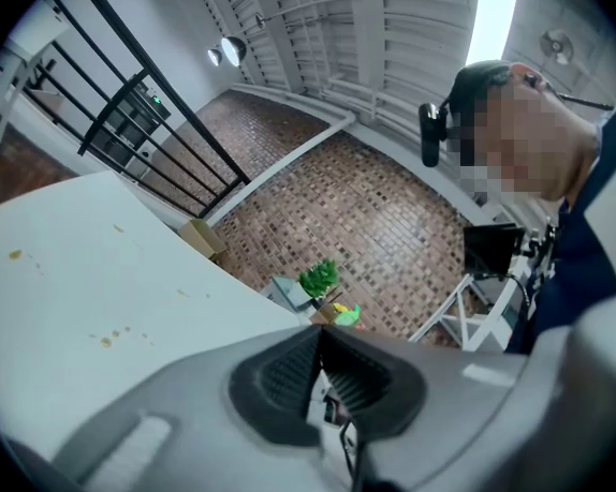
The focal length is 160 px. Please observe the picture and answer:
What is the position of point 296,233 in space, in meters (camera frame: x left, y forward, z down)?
(0.105, 1.510, -0.122)

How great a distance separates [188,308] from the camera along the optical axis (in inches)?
9.89

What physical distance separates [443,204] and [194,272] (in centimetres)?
186.1

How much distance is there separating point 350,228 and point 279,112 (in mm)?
2462

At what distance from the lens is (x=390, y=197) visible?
1387mm

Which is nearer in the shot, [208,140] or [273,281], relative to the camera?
[273,281]

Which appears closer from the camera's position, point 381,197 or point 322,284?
point 322,284

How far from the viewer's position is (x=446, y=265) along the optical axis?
3.591 feet

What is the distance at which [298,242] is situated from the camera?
1.48 metres

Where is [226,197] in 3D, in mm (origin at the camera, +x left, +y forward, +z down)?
(999, 1836, -590)

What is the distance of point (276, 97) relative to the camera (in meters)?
2.46

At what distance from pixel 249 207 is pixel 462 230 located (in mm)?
2177

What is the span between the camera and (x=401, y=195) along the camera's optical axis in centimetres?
136.4

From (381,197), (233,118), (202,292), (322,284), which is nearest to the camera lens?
(202,292)

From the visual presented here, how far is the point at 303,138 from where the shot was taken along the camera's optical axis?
1.89m

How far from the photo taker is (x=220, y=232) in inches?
68.62

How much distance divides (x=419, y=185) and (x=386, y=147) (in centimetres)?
60.4

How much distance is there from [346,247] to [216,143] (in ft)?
4.91

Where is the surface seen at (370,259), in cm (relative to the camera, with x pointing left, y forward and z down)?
(-51.9, 127.8, 11.7)

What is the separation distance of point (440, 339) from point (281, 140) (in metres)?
2.80

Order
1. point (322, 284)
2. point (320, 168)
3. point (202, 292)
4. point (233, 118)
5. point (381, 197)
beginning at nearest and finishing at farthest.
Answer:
point (202, 292), point (322, 284), point (381, 197), point (320, 168), point (233, 118)

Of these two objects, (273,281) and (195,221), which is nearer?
(273,281)

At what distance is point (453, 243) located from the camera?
3.682 ft
